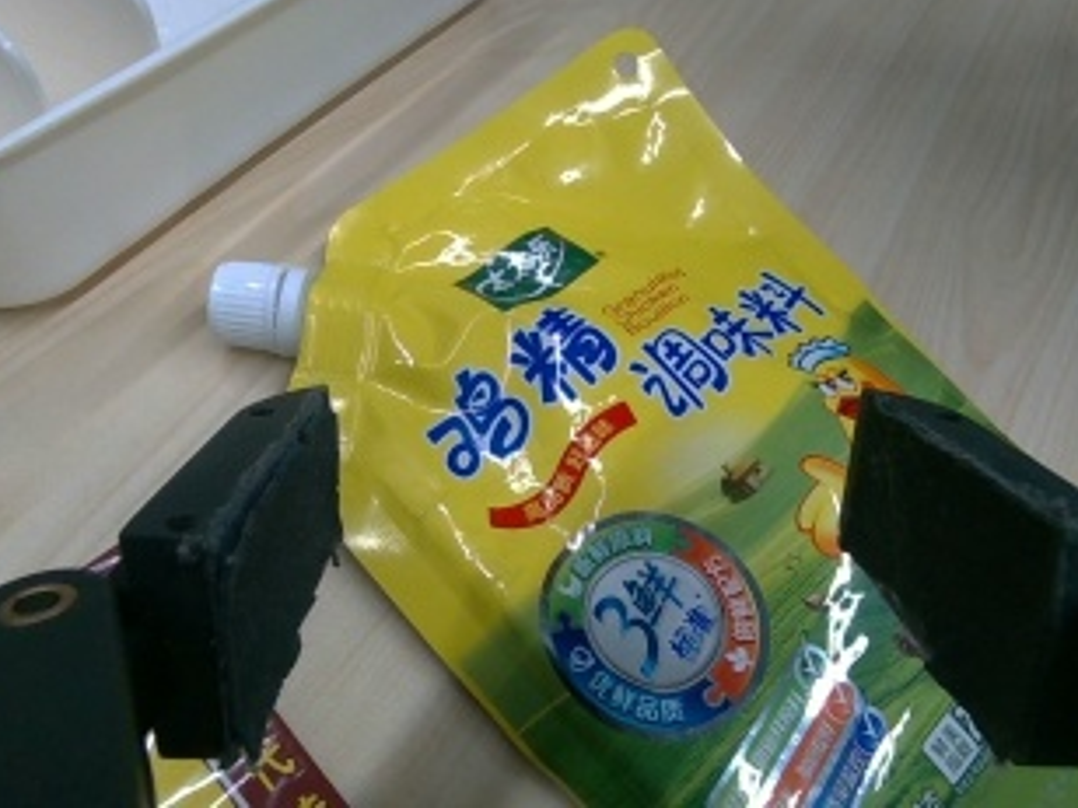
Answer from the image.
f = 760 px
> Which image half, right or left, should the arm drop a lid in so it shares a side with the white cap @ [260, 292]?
Left.
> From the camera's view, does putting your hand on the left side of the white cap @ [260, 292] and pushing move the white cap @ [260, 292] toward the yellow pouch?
Yes.
